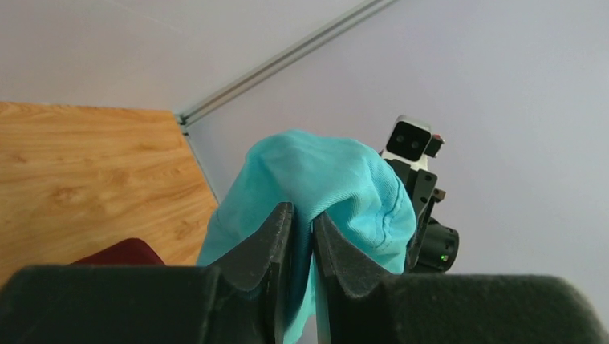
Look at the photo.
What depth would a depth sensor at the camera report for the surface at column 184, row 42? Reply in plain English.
In this image, the depth of the surface at column 184, row 42 is roughly 57.0 centimeters.

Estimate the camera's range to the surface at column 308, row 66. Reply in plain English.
The range from the camera to the surface at column 308, row 66 is 83.1 centimeters.

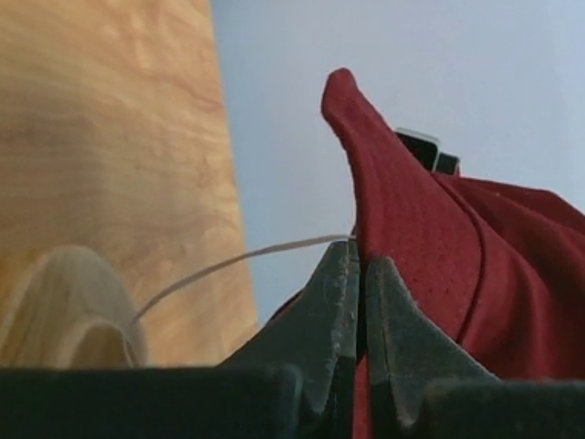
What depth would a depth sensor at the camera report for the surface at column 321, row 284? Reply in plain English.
In this image, the depth of the surface at column 321, row 284 is roughly 11.9 centimeters.

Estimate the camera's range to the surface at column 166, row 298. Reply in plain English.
The range from the camera to the surface at column 166, row 298 is 46.5 centimeters.

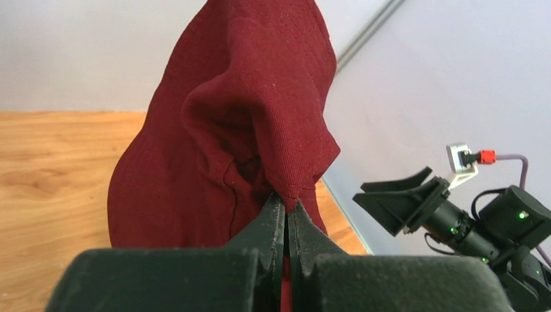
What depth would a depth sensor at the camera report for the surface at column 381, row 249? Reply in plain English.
In this image, the depth of the surface at column 381, row 249 is roughly 91.4 centimeters.

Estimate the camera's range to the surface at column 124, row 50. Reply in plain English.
The range from the camera to the surface at column 124, row 50 is 55.2 centimeters.

